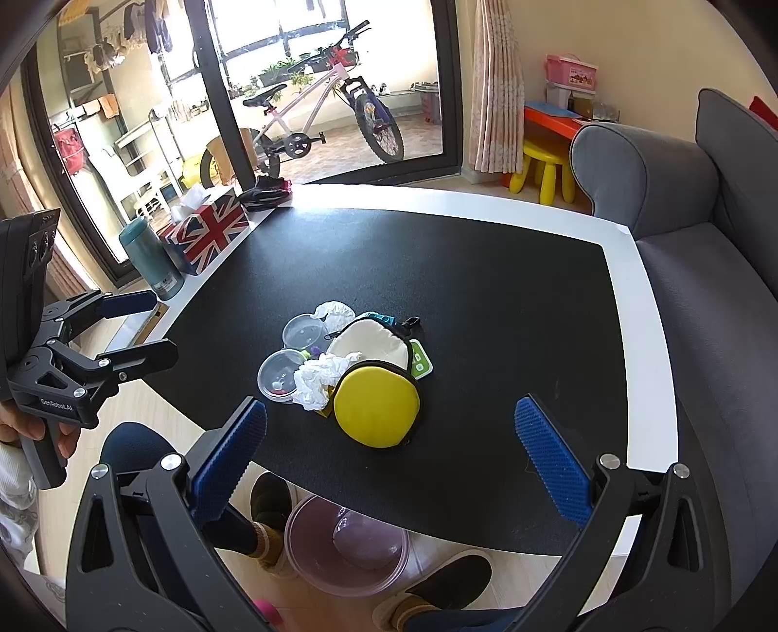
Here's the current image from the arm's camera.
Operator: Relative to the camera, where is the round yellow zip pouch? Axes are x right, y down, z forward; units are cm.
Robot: (-0.9, 7.1, 23.8)
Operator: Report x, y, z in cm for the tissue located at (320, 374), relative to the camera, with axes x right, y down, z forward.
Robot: (-6.1, 5.3, 26.1)
